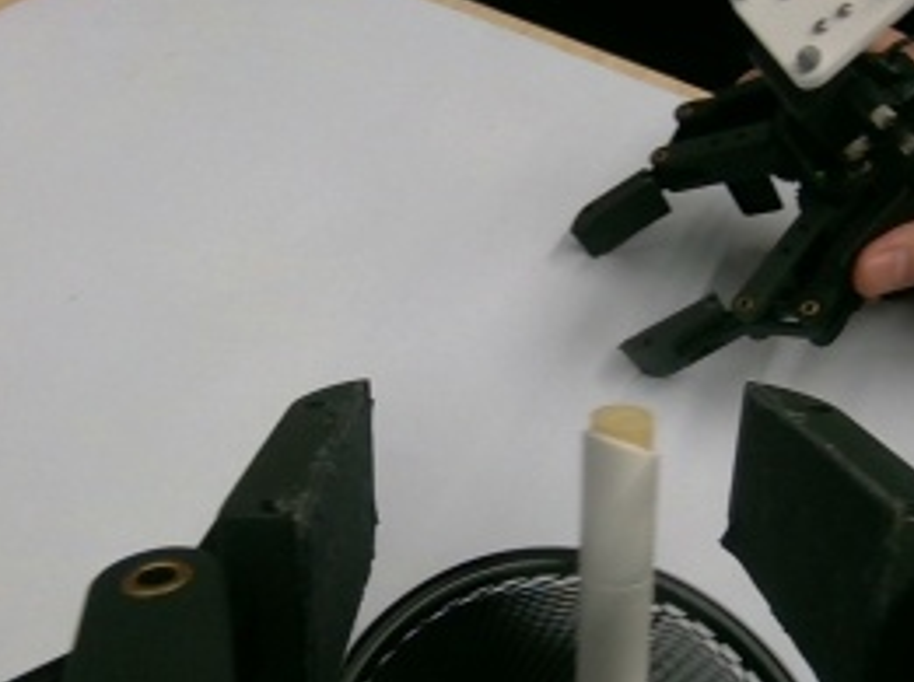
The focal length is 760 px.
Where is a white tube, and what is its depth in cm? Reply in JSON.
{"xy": [618, 554], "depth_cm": 11.8}
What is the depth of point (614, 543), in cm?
11.5
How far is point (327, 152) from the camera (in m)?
0.358
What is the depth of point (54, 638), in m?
0.215
